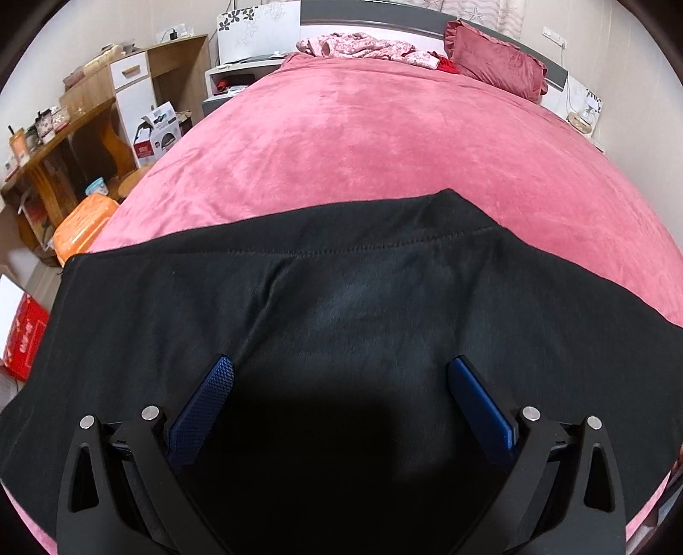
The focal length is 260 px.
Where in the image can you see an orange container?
[81,226]

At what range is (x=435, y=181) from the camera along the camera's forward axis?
21.1 centimetres

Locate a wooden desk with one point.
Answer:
[64, 141]

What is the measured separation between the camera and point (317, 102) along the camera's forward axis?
33.3 centimetres

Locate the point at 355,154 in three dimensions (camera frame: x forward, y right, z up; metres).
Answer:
(0.228, 0.013, 0.125)

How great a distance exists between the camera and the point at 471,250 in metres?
0.131

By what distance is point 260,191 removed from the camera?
0.638 ft

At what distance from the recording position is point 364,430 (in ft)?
0.298

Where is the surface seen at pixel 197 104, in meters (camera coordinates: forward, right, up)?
(1.374, -1.056, 1.325)

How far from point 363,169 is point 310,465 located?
21.5cm

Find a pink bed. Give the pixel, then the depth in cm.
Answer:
(363, 141), 24.6 cm

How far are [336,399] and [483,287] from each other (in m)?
0.091

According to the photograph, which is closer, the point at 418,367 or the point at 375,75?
the point at 418,367

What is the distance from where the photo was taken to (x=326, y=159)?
0.726 feet

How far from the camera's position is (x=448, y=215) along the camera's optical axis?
5.51 inches

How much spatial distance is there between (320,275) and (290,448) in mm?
79

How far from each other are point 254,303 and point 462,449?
0.369 ft

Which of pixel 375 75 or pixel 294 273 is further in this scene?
pixel 375 75

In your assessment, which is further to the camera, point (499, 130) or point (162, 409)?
point (499, 130)

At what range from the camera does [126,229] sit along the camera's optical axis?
18.3 cm
